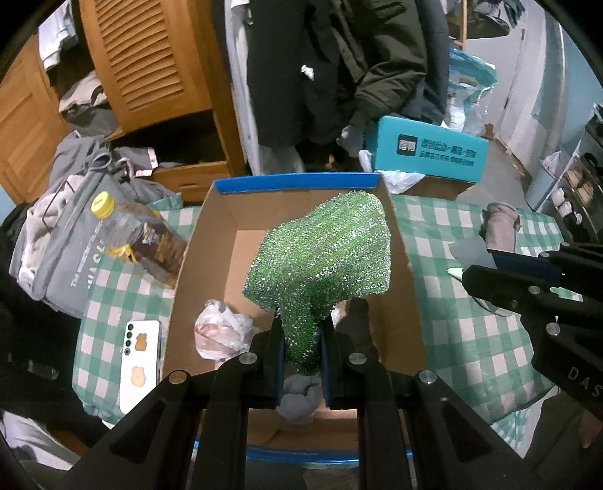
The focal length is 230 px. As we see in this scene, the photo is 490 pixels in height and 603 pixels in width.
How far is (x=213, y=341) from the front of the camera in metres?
0.225

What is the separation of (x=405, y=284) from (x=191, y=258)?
0.738 feet

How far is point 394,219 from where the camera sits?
0.231 meters

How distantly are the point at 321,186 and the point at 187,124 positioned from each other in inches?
33.58

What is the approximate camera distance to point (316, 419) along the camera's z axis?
0.222 meters

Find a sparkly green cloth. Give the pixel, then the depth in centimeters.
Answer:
(324, 256), 10.5 centimeters

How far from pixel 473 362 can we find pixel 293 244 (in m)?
0.326

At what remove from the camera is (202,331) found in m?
0.226

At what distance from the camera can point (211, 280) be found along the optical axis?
28.1cm

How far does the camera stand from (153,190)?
2.396 feet

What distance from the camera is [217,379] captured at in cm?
6.6

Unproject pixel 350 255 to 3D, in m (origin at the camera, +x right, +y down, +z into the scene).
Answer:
(0.025, 0.001, 0.111)

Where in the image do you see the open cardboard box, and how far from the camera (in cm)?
(399, 302), 21.8 cm

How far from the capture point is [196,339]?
0.222 metres

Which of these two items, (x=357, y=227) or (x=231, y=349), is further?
(x=231, y=349)

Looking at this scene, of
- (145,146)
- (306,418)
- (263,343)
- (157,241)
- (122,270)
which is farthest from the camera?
(145,146)

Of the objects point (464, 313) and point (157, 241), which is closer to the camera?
point (157, 241)

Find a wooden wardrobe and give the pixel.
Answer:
(151, 64)

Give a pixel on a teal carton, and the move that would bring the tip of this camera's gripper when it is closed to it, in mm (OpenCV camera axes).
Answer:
(426,155), offset (309, -277, 338)

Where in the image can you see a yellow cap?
[102, 205]

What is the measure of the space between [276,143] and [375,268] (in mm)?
493

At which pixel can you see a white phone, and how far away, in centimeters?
(140, 369), 25.3 centimeters

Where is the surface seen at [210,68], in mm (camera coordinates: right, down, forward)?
(-250, -515, 449)
